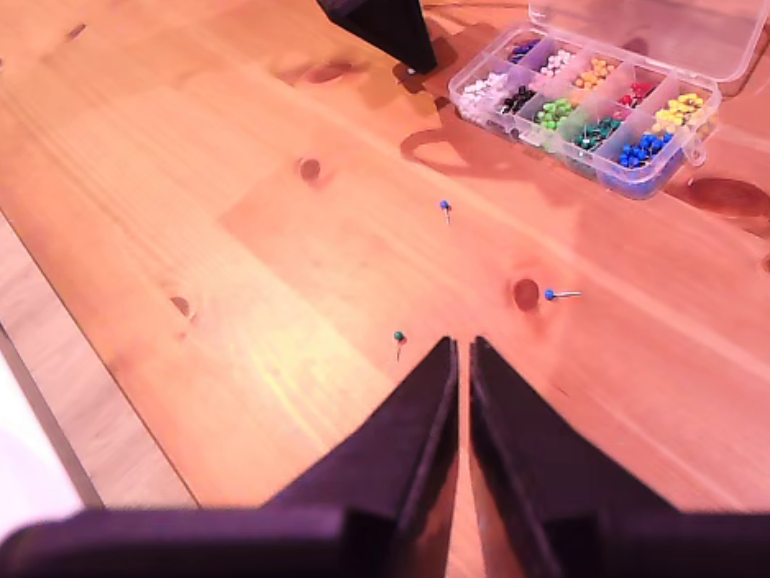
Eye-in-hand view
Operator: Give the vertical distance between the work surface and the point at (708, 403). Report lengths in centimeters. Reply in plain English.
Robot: It's 0.0 centimetres up.
